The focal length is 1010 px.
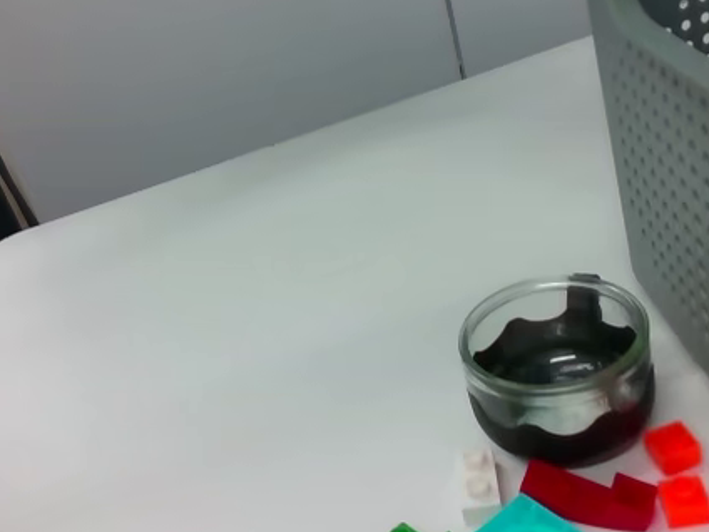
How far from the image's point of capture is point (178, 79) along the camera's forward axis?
31.88 inches

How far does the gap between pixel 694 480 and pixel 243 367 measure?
23.1cm

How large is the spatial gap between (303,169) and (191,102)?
0.602ft

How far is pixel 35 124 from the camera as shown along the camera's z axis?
2.698 ft

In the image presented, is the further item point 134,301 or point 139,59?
point 139,59

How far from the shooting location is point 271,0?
30.70 inches

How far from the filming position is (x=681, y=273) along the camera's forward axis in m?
0.406

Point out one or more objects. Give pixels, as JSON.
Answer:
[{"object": "teacup", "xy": [561, 370]}]

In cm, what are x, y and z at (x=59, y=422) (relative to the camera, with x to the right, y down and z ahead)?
(-15.0, 8.0, 52.0)

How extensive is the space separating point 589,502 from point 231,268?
283 mm

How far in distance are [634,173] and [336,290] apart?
18.9 centimetres

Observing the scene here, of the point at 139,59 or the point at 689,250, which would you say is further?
the point at 139,59

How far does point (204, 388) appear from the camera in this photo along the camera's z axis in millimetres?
513

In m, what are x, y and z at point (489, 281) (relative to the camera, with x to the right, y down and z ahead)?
(0.070, 0.008, 0.526)

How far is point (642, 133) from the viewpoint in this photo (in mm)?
396

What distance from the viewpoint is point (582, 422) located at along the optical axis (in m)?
0.392

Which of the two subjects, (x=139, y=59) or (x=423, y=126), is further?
(x=139, y=59)

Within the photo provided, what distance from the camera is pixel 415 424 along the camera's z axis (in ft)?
1.492
